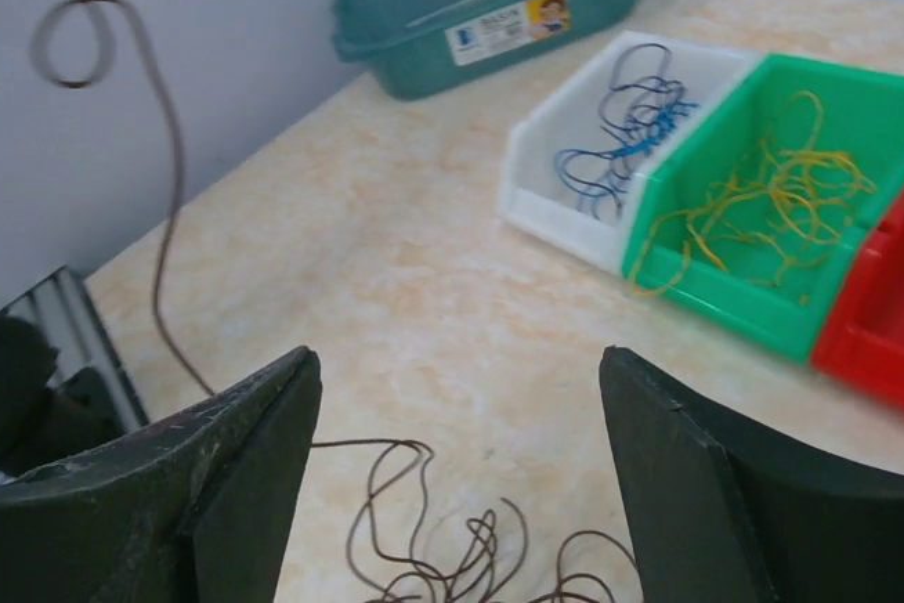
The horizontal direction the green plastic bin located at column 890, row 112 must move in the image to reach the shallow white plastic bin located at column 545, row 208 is left.
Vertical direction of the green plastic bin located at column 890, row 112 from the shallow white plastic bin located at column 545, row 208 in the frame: up
